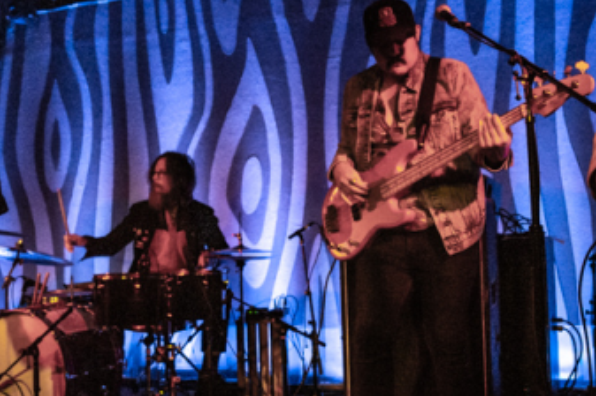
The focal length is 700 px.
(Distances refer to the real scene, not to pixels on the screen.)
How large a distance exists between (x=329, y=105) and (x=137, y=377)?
343 cm

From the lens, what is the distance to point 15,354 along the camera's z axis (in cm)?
467

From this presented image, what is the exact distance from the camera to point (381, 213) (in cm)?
325

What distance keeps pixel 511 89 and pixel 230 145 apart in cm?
282

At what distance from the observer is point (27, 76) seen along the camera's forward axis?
8.20 meters

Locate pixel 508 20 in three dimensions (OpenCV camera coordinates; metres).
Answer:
(1.97, -1.67, 6.62)

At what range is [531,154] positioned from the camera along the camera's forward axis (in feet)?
7.69

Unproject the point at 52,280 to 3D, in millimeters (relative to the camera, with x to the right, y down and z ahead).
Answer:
(-2744, 913, 7805)

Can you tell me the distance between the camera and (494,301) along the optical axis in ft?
13.3

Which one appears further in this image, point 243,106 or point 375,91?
point 243,106

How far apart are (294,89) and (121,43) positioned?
217 centimetres

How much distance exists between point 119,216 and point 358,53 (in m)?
3.08

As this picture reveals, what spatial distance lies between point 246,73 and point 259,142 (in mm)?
751

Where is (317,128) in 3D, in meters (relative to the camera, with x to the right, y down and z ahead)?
(0.19, -0.70, 7.01)

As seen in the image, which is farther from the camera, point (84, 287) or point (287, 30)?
point (287, 30)

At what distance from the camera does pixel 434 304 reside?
3106 mm

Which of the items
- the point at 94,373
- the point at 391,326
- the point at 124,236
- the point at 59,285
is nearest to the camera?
the point at 391,326

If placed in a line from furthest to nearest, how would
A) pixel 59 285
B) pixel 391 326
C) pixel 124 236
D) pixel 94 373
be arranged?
pixel 59 285, pixel 124 236, pixel 94 373, pixel 391 326

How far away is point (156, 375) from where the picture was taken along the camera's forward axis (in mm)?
6848

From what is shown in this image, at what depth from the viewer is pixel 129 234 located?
6340mm

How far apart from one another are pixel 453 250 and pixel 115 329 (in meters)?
2.96

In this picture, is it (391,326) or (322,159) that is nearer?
(391,326)

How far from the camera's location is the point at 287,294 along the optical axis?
22.6ft
